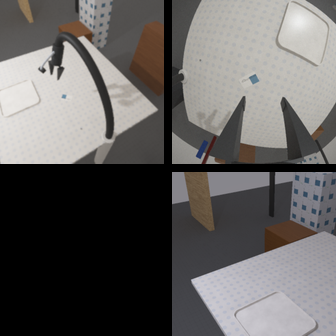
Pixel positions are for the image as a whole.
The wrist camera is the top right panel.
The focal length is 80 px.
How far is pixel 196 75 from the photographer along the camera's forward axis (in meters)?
0.392

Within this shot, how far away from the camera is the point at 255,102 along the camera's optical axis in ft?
1.387

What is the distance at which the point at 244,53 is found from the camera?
1.144ft

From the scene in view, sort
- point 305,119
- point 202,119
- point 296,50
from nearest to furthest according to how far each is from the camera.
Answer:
1. point 296,50
2. point 305,119
3. point 202,119

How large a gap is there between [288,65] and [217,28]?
1.272 ft

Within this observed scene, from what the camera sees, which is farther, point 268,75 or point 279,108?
point 279,108

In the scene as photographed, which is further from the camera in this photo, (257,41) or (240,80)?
(240,80)

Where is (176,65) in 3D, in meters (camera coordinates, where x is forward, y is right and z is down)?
(1.101, -1.549, -0.338)

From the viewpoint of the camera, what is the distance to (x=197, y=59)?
362 millimetres

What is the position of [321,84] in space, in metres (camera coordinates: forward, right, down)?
(0.373, 0.405, 0.014)

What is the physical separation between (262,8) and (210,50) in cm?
32.6

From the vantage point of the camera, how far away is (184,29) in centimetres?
88.6

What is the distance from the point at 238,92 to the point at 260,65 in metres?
0.174

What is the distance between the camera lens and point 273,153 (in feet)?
6.032

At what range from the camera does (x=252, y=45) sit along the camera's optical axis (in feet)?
1.102

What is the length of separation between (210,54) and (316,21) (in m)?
0.594

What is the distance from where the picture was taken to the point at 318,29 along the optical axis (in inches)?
10.88

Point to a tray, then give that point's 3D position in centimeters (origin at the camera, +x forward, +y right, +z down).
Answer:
(304, 33), at (29.5, 24.6, -23.8)
